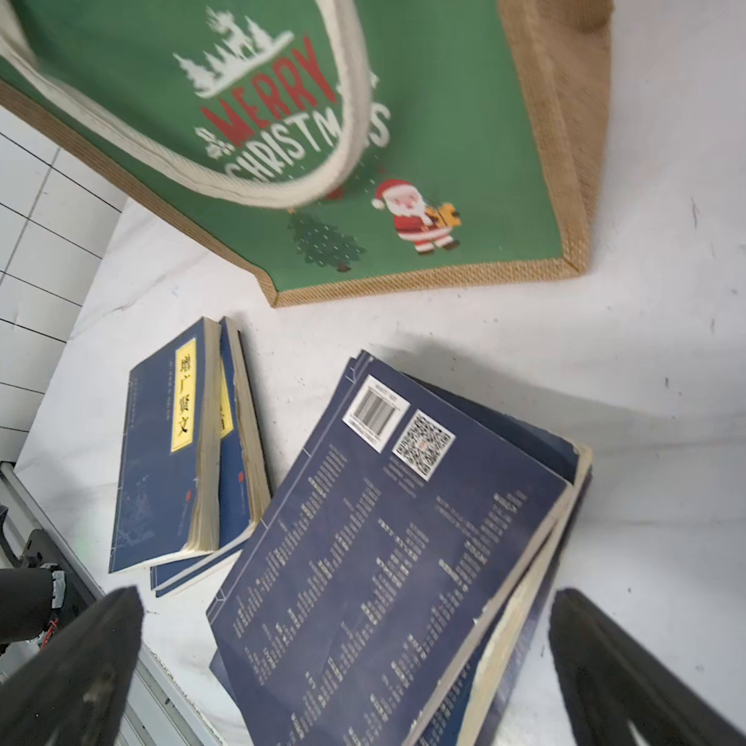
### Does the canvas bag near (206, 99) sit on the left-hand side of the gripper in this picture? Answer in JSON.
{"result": true}

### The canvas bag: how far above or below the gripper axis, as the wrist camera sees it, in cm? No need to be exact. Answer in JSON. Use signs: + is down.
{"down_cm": -11}

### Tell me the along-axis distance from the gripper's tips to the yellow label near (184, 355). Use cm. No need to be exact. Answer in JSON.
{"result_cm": 28}

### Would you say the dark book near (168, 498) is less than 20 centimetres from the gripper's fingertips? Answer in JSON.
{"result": false}

